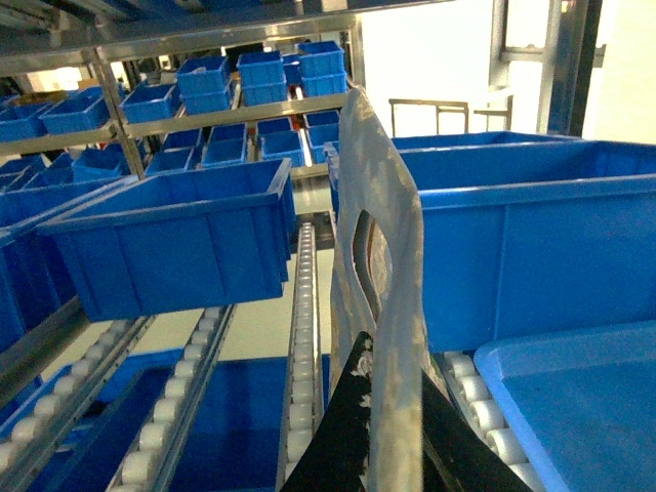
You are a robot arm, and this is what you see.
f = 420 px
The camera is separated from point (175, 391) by 47 cm.
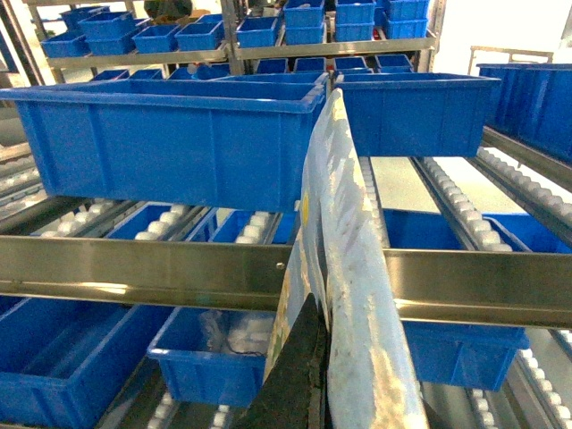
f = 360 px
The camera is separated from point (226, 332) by 108 cm.
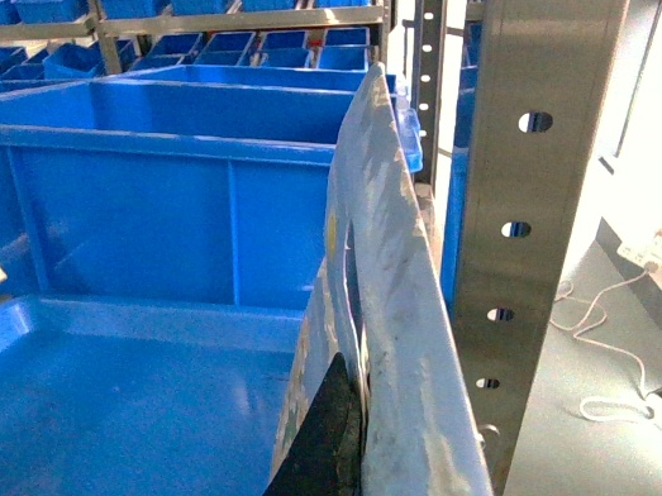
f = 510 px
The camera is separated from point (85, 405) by 37 cm.
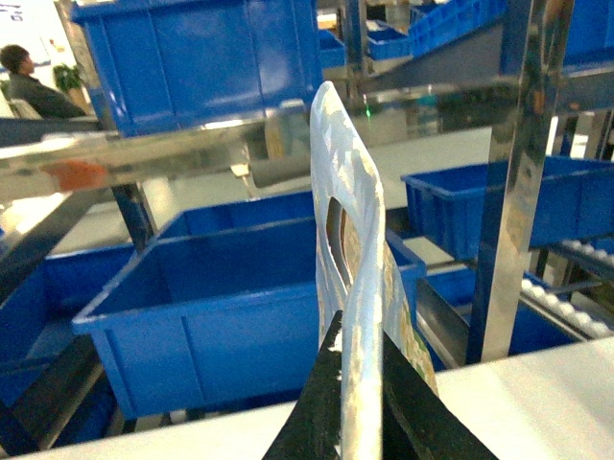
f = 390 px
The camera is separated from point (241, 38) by 56 cm.
